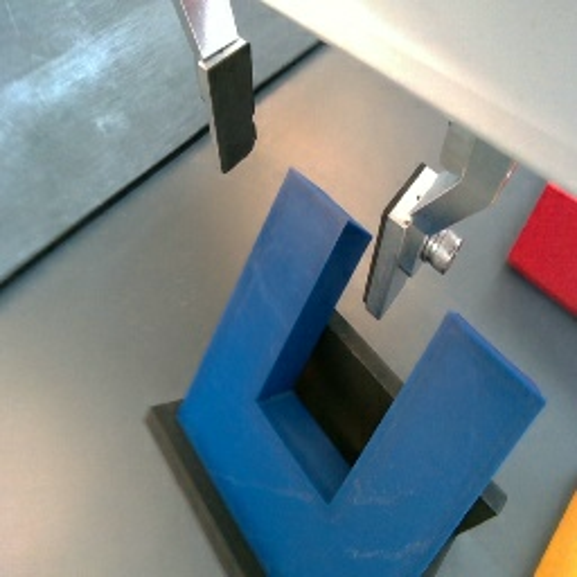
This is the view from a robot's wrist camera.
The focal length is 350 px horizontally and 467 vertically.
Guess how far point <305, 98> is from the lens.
310 millimeters
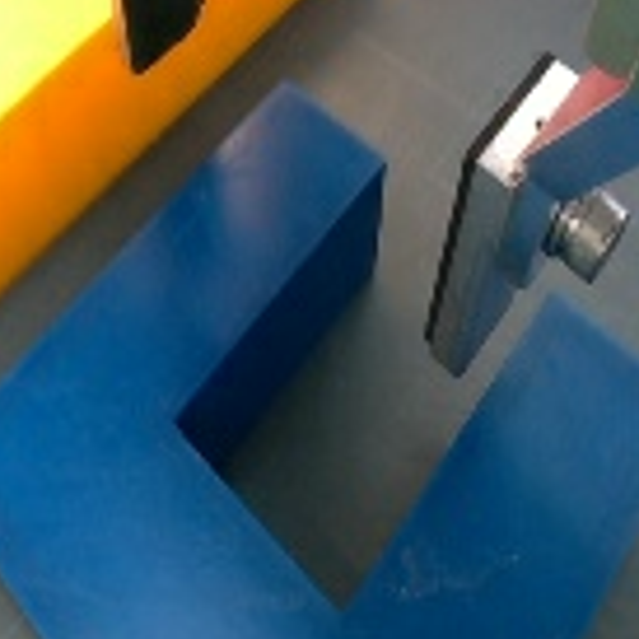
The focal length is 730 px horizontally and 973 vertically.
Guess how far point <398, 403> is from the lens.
169 millimeters
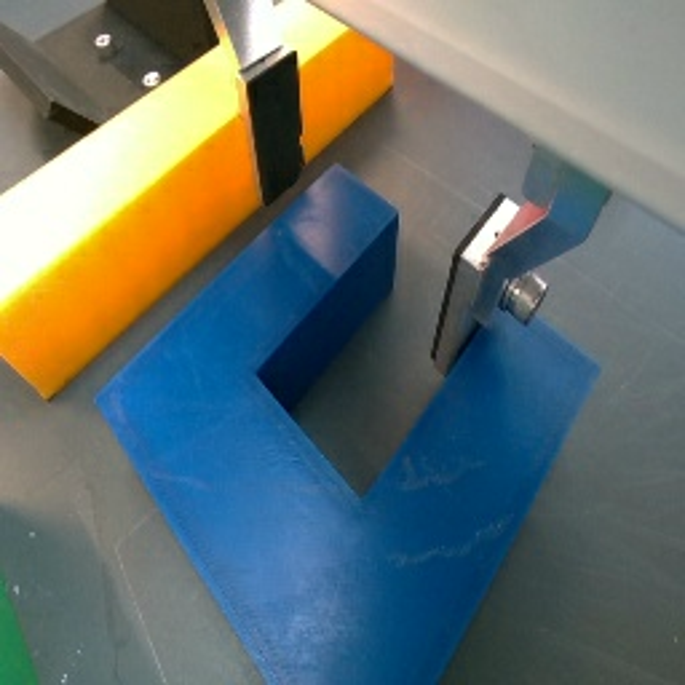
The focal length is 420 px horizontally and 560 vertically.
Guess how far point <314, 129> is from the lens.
194 millimeters
